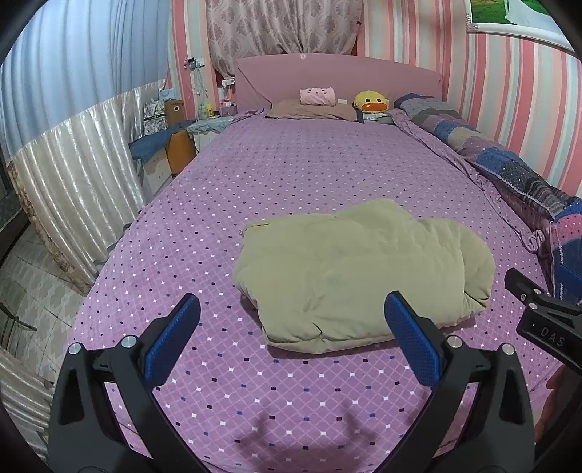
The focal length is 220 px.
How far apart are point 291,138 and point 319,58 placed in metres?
1.121

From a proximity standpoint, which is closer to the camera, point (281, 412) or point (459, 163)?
point (281, 412)

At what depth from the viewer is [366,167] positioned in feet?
2.945

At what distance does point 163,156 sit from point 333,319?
81.85 inches

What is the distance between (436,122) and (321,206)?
4.008ft

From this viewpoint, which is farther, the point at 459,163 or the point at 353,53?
the point at 353,53

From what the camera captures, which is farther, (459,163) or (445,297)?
(459,163)

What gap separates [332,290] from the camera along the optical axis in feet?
1.070

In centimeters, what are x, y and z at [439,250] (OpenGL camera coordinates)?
(26.9, -3.4, -33.7)

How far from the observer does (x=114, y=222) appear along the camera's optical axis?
4.106 feet

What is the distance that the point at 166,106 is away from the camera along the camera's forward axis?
5.515ft

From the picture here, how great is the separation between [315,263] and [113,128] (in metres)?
1.679

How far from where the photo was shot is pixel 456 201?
703 mm

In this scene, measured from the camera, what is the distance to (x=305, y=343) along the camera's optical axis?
31.4 centimetres

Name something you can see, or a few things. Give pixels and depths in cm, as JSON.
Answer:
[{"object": "purple dotted bed", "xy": [291, 175], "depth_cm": 84.7}]

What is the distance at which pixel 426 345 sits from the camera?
68 millimetres

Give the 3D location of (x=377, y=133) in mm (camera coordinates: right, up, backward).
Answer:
(583, 648, -1304)

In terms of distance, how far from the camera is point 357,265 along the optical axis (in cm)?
33.9
